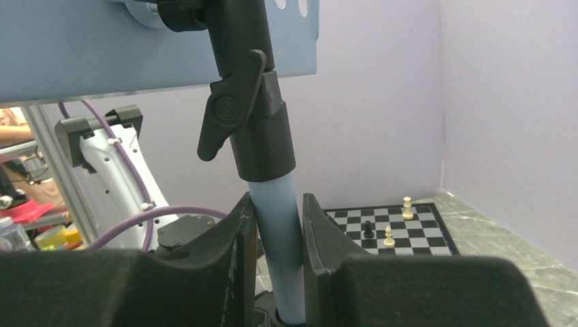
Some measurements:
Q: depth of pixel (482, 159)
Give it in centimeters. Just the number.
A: 72.0
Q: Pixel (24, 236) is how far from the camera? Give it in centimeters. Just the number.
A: 79.4
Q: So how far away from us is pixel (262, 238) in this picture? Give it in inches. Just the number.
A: 5.2
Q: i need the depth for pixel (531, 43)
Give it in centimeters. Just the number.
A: 53.4
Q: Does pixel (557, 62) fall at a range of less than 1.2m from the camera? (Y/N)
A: Y.
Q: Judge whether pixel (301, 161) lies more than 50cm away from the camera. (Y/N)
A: Y.
